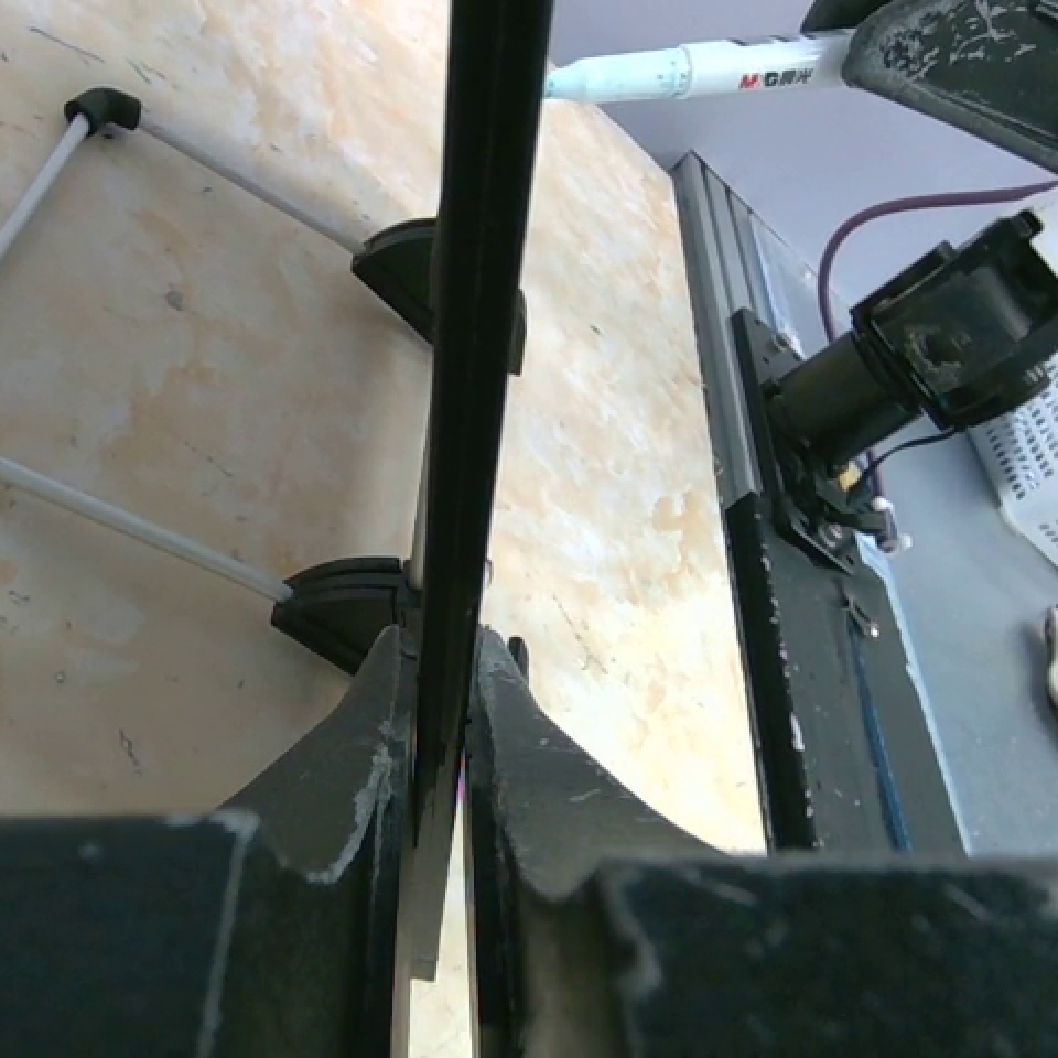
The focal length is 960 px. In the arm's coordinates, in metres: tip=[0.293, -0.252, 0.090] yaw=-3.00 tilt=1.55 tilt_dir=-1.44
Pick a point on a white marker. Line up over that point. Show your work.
White marker: pixel (717, 67)
Going straight down, the gripper lands at: (212, 821)
Offset right in the image ≈ 0.019 m
Offset up in the image ≈ 0.104 m
Image right, in the arm's axes = (cos(yaw), sin(yaw)) = (cos(-3.00), sin(-3.00)) = (-0.990, -0.141)
Image up, in the arm's axes = (-sin(yaw), cos(yaw)) = (0.141, -0.990)
Move = offset right × image right + offset up × image up = 0.019 × (-0.990, -0.141) + 0.104 × (0.141, -0.990) = (-0.004, -0.106) m
Target = tip + move = (0.293, -0.252) + (-0.004, -0.106) = (0.289, -0.358) m
Distance to move = √((-0.004)² + (-0.106)²) = 0.106 m
Already lined up (within 0.02 m)? 0.106 ≥ 0.02, so no
